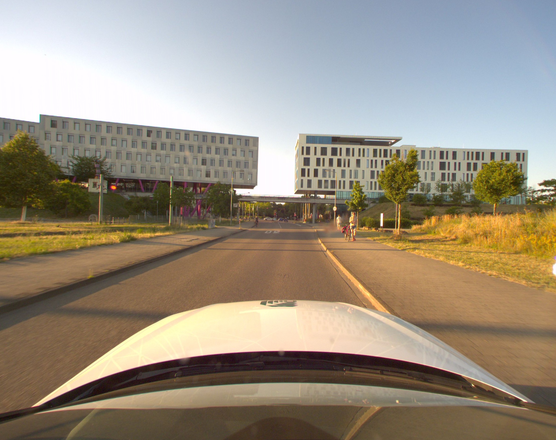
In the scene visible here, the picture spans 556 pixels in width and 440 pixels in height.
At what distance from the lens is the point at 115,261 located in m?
7.28

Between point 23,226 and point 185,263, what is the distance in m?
24.6

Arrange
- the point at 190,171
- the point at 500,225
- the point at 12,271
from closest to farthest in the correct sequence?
1. the point at 12,271
2. the point at 500,225
3. the point at 190,171

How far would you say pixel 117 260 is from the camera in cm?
738

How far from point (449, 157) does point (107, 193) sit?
98.5m

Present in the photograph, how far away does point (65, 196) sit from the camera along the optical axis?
37.9m

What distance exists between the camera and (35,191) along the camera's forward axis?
25348mm

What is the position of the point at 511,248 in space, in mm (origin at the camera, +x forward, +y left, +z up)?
(9985, -10304, -1227)

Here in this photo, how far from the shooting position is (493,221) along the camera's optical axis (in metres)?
12.5

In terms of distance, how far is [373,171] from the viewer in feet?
233

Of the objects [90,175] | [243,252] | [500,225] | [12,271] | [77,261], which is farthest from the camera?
[90,175]

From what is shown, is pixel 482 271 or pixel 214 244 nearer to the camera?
pixel 482 271

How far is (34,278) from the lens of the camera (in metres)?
5.10

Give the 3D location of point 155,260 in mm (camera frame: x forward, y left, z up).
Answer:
(7914, 4391, -1410)

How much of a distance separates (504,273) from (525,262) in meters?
2.82

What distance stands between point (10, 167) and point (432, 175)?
303 feet

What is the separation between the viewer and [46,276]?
17.6 ft

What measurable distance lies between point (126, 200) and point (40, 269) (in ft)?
195

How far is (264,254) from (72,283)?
5959mm

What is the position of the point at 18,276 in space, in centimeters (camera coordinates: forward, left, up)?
(523, 615, -131)

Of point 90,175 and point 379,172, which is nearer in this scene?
point 379,172

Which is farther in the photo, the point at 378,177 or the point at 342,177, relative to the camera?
the point at 342,177

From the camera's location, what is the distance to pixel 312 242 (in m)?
14.1
